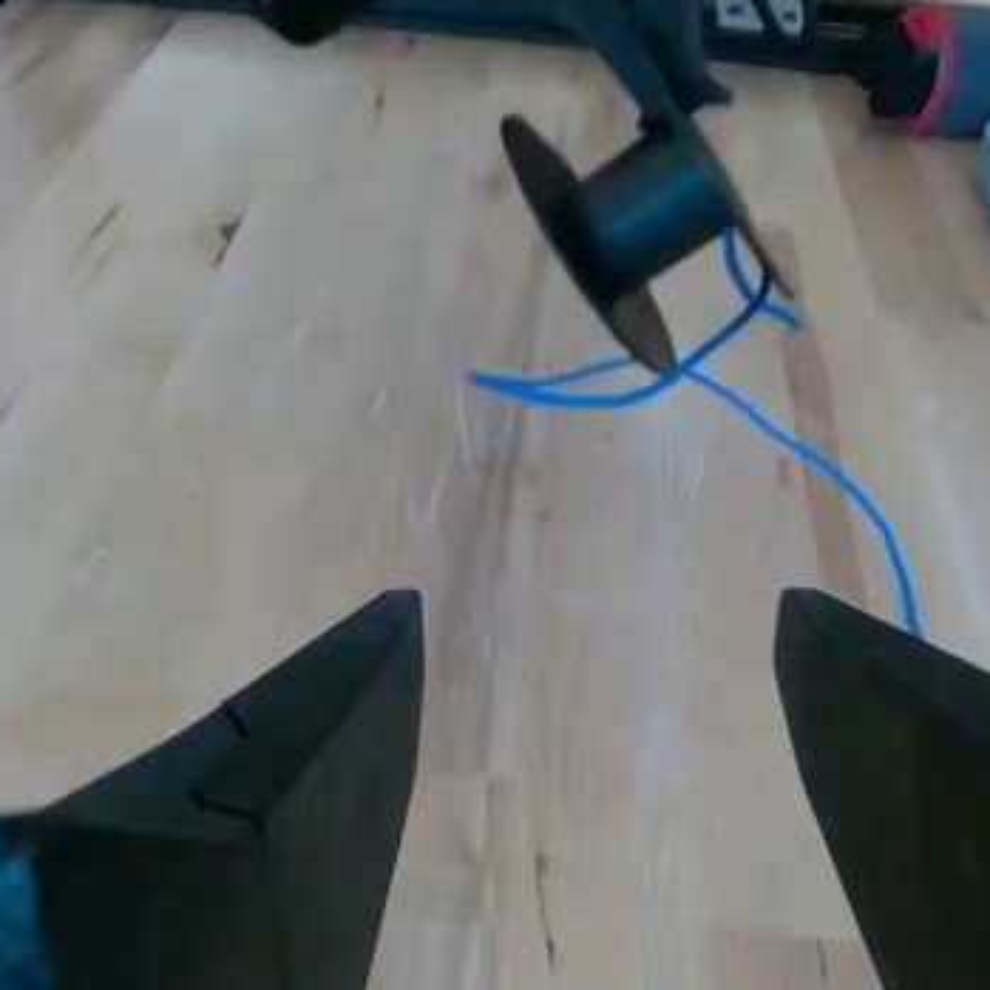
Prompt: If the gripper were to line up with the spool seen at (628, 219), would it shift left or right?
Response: Right.

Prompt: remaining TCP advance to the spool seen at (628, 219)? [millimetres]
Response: 98 mm.

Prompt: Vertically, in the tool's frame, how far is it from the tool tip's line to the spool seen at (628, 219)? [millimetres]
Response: 41 mm up.

